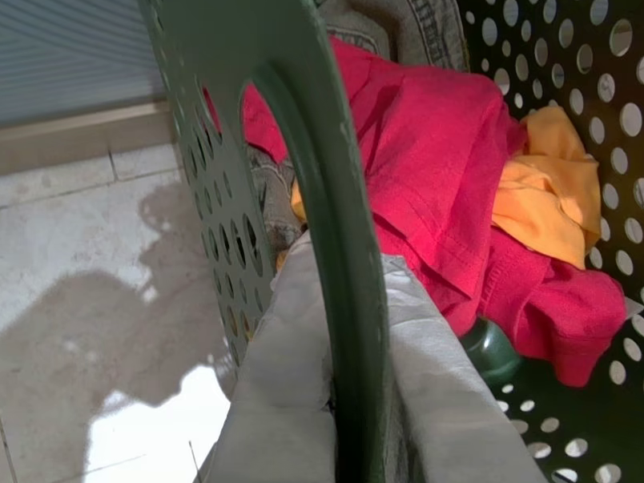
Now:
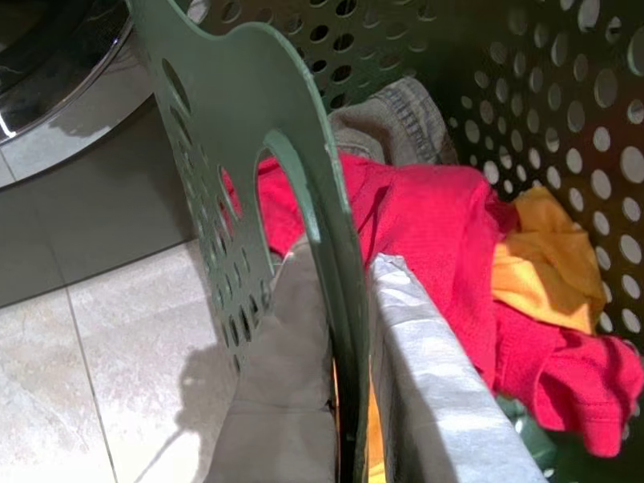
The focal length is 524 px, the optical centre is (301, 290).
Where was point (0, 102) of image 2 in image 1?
out of view
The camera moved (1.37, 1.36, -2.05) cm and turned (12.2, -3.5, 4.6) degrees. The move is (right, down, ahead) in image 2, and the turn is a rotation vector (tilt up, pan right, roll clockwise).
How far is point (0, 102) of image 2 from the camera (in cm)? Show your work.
In image 1: out of view, so can't triangulate
Depth by eye ≈ 36.2 cm
